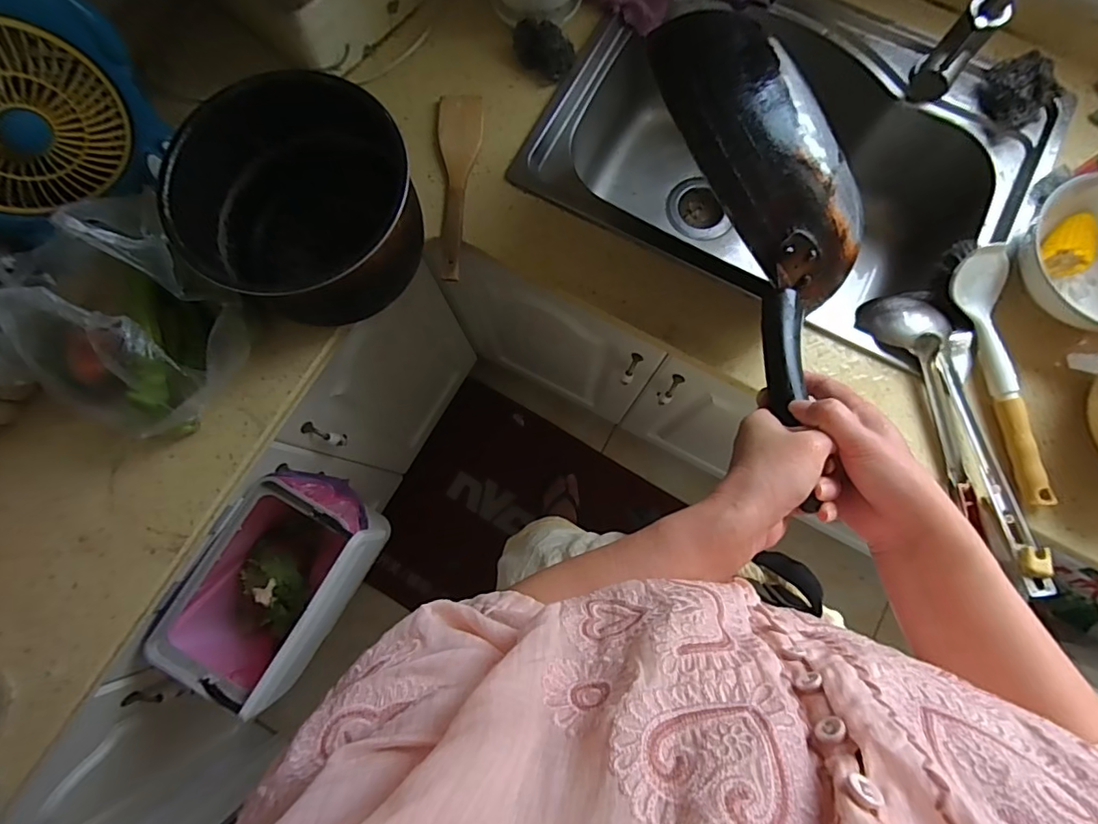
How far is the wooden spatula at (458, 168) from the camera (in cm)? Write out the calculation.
Endpoints: (456, 96), (456, 281)
True size ≈ 22.5 cm
Size in pixels = 281 - 96 = 185 px
Focal length ≈ 520 px
Depth = focal length · true size / size in pixels = 520 · 22.5 / 185 = 63.2 cm
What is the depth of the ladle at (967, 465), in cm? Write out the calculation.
Endpoints: (886, 295), (1057, 594)
True size ≈ 37.0 cm
Size in pixels = √((1057 - 886)² + (594 - 295)²) = 344 px
Depth = focal length · true size / size in pixels = 520 · 37.0 / 344 = 55.9 cm
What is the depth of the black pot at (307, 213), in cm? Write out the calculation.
Endpoints: (156, 196), (418, 196)
True size ≈ 27.9 cm
Size in pixels = 418 - 156 = 262 px
Depth = focal length · true size / size in pixels = 520 · 27.9 / 262 = 55.4 cm
